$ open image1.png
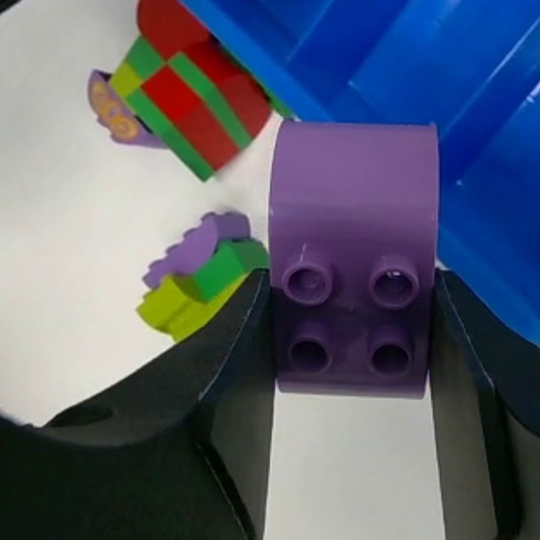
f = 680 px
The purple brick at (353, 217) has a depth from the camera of 12.6 cm.
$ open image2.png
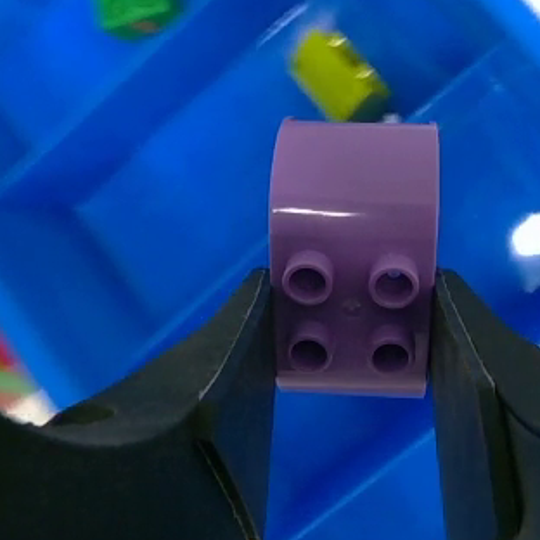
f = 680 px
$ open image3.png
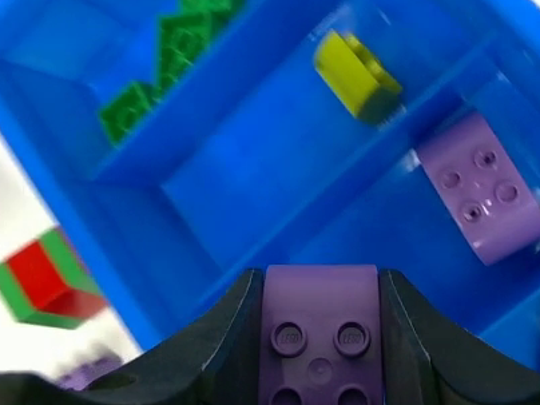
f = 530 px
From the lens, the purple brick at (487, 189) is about 21.3 cm away.
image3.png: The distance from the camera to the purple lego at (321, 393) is 12.1 cm.
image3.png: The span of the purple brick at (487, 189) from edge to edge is 3.1 cm.
